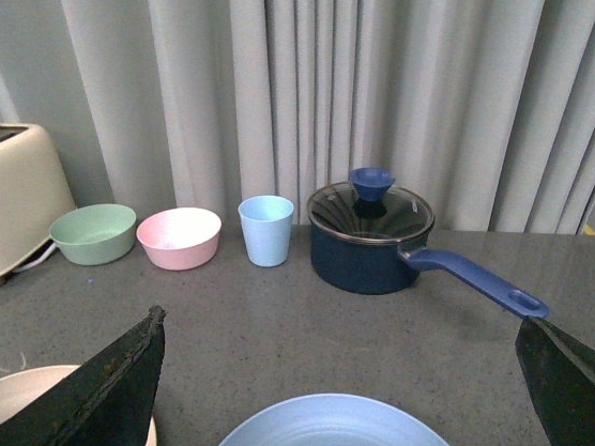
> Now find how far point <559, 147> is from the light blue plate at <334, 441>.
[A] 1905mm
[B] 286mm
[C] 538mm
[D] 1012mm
C
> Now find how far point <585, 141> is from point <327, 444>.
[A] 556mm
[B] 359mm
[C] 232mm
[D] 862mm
A
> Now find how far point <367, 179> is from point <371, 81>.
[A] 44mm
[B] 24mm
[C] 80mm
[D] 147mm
D
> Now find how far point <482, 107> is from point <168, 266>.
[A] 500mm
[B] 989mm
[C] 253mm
A
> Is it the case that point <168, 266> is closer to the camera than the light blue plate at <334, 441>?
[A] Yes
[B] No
B
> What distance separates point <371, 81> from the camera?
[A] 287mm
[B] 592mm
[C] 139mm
B
